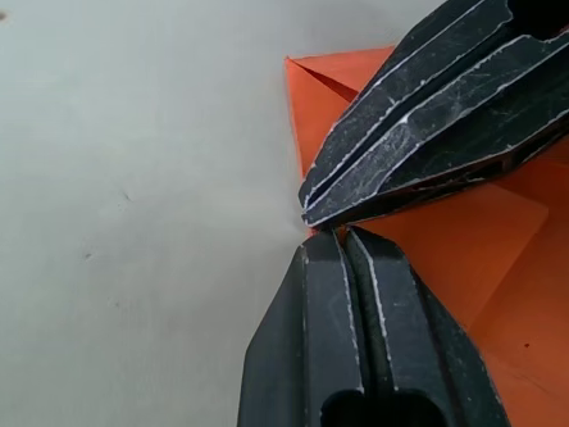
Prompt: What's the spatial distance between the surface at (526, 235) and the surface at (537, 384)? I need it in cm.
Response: 3.0 cm.

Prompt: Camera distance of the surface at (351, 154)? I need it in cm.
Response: 9.5 cm.

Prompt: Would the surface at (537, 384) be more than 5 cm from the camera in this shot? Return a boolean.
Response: True

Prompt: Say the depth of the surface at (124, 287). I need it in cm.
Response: 11.0 cm.

